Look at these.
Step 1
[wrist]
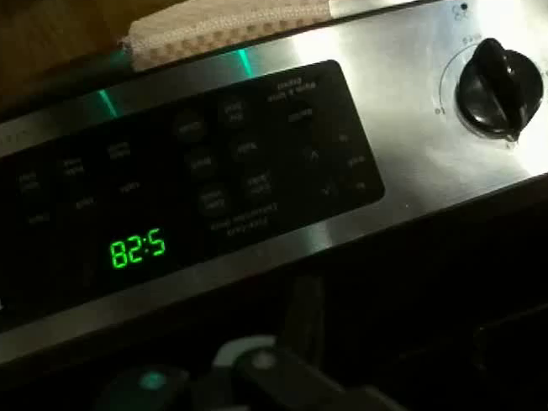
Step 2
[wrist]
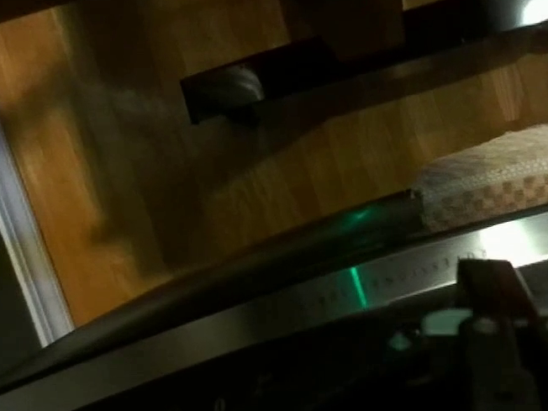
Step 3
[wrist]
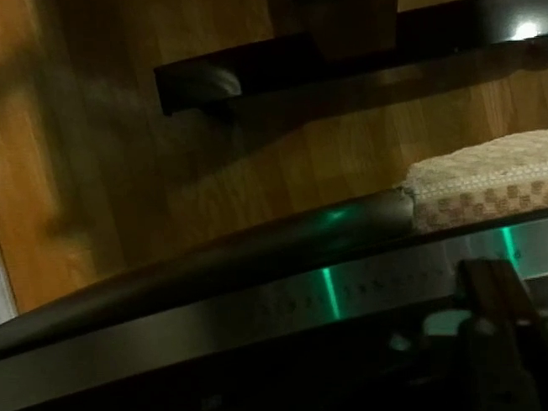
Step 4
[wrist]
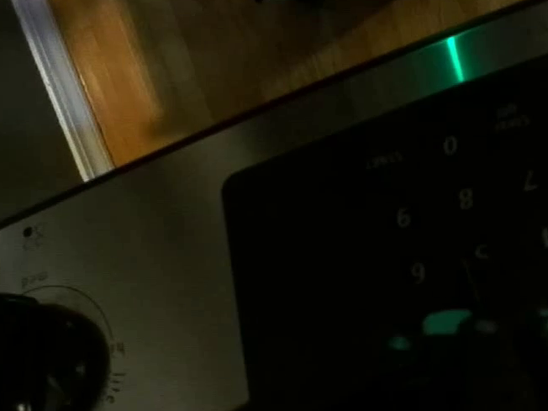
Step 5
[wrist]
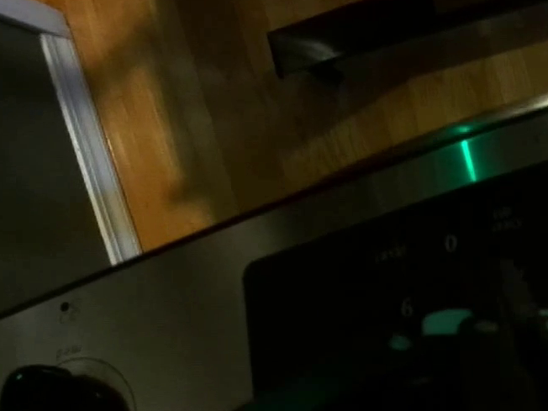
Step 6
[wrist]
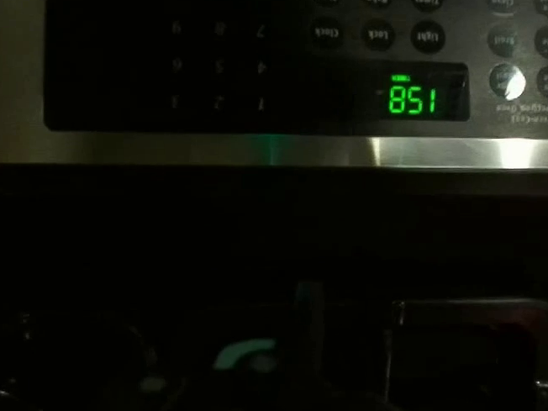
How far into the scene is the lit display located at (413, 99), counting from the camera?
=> 0.303 meters
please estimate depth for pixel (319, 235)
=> 0.317 meters
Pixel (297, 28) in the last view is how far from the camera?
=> 0.308 meters
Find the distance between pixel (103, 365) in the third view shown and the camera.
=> 0.200 meters
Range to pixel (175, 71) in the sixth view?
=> 0.305 meters
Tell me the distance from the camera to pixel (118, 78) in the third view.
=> 1.097 meters
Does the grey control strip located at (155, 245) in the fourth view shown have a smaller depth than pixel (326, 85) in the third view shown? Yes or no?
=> Yes
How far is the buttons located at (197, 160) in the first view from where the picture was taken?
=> 0.346 meters
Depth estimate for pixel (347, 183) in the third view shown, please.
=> 1.031 meters
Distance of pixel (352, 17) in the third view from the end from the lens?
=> 1.026 meters
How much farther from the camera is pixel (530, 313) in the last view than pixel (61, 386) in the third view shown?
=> 0.094 meters
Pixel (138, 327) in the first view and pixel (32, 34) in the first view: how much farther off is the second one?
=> 0.835 meters
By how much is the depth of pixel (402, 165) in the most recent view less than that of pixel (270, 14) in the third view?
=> 0.749 meters
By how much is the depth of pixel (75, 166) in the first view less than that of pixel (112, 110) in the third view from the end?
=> 0.806 meters
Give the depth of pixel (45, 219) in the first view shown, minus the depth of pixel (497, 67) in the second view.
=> -0.662 meters
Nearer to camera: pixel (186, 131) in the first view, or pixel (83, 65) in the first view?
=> Pixel (186, 131) in the first view
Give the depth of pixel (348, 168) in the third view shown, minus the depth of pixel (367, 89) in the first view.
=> 0.693 meters
